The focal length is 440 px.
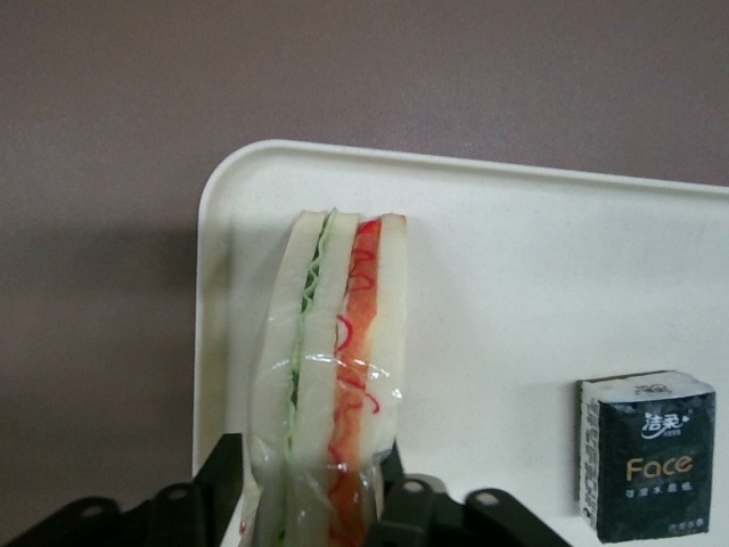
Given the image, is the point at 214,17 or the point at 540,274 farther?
the point at 540,274

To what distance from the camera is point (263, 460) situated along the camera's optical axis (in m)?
0.133

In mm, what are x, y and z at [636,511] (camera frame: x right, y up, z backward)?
(126, -109, -206)

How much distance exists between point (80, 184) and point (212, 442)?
13.6cm

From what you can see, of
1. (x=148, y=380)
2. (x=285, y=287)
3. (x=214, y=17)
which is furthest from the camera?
(x=148, y=380)

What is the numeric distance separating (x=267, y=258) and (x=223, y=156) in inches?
1.97

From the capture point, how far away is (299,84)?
0.198 meters

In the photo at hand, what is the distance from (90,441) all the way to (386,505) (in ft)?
0.594

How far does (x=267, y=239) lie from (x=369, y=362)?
9.3cm

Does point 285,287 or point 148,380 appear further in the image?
point 148,380

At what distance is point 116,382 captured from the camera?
213 mm

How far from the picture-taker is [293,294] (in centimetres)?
15.2

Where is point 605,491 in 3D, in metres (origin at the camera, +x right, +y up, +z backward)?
(0.113, -0.101, -0.208)

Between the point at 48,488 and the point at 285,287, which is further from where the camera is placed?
the point at 48,488

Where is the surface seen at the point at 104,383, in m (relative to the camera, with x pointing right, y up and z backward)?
(-0.128, -0.050, -0.212)

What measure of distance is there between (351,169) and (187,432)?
0.152m

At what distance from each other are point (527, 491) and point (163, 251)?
8.80 inches

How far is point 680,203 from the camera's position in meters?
0.218

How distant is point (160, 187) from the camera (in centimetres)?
20.1

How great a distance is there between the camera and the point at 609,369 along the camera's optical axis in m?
0.228

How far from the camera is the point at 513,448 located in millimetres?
231

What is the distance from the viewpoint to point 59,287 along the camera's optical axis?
20.5 cm

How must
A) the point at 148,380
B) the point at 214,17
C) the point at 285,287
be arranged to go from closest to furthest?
1. the point at 285,287
2. the point at 214,17
3. the point at 148,380
